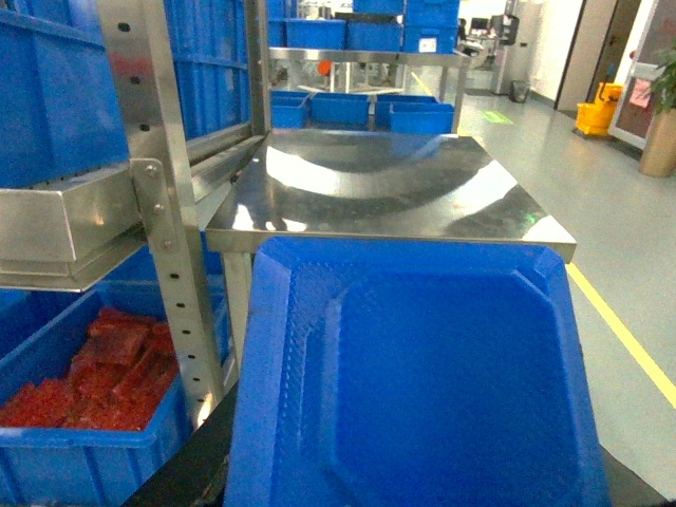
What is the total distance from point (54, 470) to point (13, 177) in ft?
1.57

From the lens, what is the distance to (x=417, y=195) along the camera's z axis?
775mm

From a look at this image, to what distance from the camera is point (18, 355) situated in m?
0.80

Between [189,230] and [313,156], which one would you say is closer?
[189,230]

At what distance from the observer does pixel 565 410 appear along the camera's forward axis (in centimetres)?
6.1

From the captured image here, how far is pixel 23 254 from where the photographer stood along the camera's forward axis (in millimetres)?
398

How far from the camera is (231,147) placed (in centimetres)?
89.7

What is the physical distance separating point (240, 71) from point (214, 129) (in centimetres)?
23.3

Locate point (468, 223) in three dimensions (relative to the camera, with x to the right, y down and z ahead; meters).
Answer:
(0.191, -0.064, 0.679)

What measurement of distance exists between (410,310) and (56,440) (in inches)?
29.48

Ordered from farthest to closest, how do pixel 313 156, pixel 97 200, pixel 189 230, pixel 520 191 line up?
pixel 313 156 → pixel 520 191 → pixel 189 230 → pixel 97 200

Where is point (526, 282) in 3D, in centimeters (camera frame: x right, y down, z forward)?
(2.7, 0.3, 6.5)

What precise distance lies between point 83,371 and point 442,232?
0.77 meters

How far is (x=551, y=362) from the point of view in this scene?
6.2 cm

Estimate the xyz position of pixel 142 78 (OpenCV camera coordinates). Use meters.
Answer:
(-0.217, -0.195, 0.447)

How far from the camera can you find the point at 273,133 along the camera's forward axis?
111.2 centimetres

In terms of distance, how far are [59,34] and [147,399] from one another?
627 mm

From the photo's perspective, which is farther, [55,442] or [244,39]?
[244,39]

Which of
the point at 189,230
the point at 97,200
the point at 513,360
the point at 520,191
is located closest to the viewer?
the point at 513,360

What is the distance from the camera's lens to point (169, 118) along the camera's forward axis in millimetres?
482

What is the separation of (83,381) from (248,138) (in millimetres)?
647

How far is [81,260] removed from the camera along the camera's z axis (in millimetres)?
444

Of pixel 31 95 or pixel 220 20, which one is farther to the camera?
pixel 220 20
